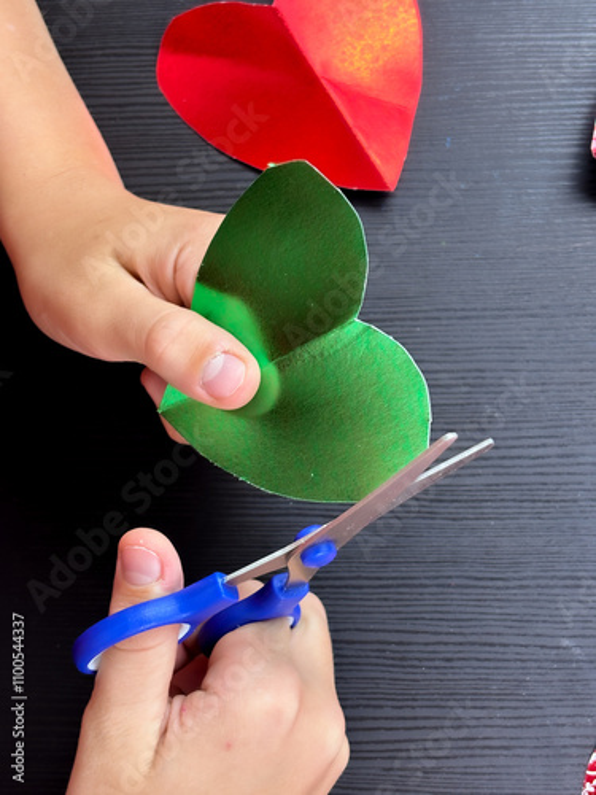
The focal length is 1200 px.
(1) Give me the longest visible dimension of the scissors @ <283, 585>. (Unit: millimetres)
Solution: 129 mm
(2) Compute the norm of the vector from the scissors @ <283, 585> to the green construction paper @ <302, 349>. (Unit: millimetres)
Solution: 70 mm
(3) Along the viewing direction, how far away is the green construction paper @ <302, 349>? (Unit: millimetres)
Solution: 327 mm
